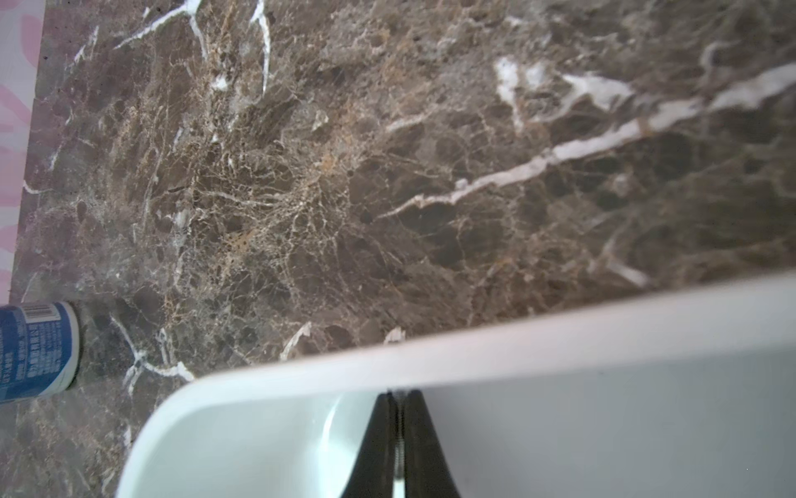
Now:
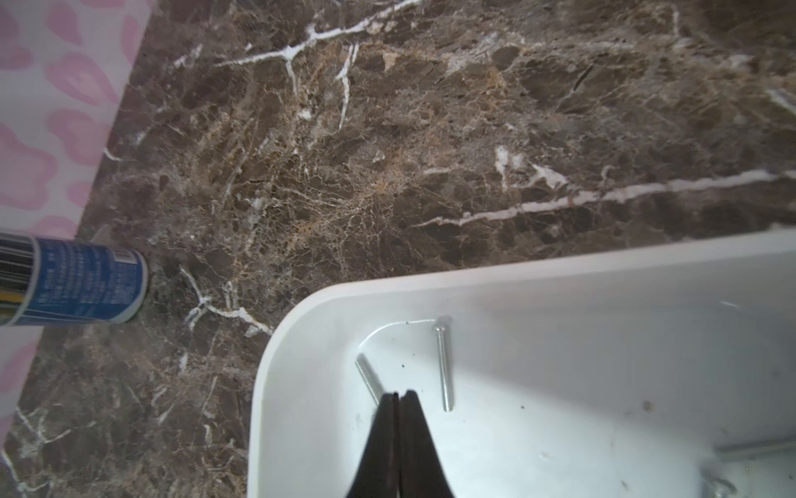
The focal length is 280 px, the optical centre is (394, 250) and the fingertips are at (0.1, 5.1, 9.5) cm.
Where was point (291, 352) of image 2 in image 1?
[179, 474]
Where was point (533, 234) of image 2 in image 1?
[582, 198]
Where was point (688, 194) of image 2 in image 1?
out of view
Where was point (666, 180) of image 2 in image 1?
out of view
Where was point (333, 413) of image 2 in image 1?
out of view
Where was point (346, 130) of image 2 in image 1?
[273, 92]
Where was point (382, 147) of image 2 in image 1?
[322, 104]
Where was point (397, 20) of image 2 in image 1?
out of view
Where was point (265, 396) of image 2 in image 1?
out of view
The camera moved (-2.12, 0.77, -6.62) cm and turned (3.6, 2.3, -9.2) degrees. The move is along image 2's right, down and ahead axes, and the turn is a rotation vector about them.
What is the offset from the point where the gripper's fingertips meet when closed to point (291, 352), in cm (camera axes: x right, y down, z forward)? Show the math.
In image 1: (179, 474)
Lens distortion: small
Corrected for the turn = (179, 474) rotated by (-3.6, -2.3, 9.2) degrees = (111, 471)
Shift in x = 111 - 291 = -180 px
Pixels from centre = 111 - 394 = -283 px
Depth = (focal length * move right - pixels from centre * move ahead) / shift = (280 * (-2.12) - (-283) * (-6.62)) / (-180) = (-593.6 - 1873.46) / (-180) = -2467.06 / (-180) = 13.7 cm
Right of the camera ~ -5.0 cm
Down from the camera ~ 4.7 cm
From the fingertips = (right, down, depth) - fingertips = (-5.0, 4.7, 13.7) - (0.1, 5.1, 9.5) = (-5.1, -0.4, 4.2) cm
Would the fingertips close on that exact spot? no
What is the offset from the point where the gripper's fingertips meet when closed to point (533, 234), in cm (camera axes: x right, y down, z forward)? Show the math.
In image 1: (582, 198)
Lens distortion: small
Corrected for the turn = (582, 198) rotated by (-3.6, -2.3, 9.2) degrees = (569, 246)
Shift in x = 569 - 533 = 36 px
Pixels from centre = 569 - 394 = 175 px
Depth = (focal length * move right - pixels from centre * move ahead) / shift = (280 * (-2.12) - 175 * (-6.62)) / 36 = (-593.6 - (-1158.5)) / 36 = 564.9 / 36 = 15.7 cm
Right of the camera = (x - centre x) * depth / focal length = (533 - 394) * 15.7 / 280 = 7.8 cm
Down from the camera = (y - centre y) * depth / focal length = (234 - 250) * 15.7 / 280 = -0.9 cm
From the fingertips = (right, down, depth) - fingertips = (7.8, -0.9, 15.7) - (0.1, 5.1, 9.5) = (7.7, -6.0, 6.2) cm
Would the fingertips close on that exact spot? no
